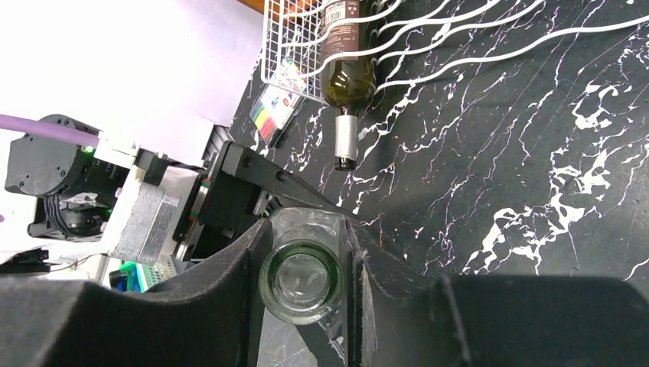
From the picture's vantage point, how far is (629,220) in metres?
0.265

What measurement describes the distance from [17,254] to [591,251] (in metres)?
0.647

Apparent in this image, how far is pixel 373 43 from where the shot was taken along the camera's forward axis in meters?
0.449

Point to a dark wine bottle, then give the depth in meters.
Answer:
(349, 82), 0.412 meters

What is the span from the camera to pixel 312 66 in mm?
558

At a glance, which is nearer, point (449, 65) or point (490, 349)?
point (490, 349)

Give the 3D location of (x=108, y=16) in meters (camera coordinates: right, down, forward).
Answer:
(-0.362, -0.285, 0.548)

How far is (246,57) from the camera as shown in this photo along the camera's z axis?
71.9 cm

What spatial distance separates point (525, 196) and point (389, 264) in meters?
0.290

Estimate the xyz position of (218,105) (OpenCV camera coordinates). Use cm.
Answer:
(-24.0, -18.3, 74.7)

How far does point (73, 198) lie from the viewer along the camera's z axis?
0.729ft

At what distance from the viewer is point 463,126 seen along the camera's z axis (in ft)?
1.212

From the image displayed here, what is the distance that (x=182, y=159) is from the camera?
0.775 meters

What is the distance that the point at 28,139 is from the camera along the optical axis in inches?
8.53

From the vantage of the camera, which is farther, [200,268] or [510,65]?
[510,65]

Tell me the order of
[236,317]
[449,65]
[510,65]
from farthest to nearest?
[449,65] > [510,65] > [236,317]

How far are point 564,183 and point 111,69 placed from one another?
2.311 feet

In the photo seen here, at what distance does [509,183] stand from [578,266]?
0.093 m
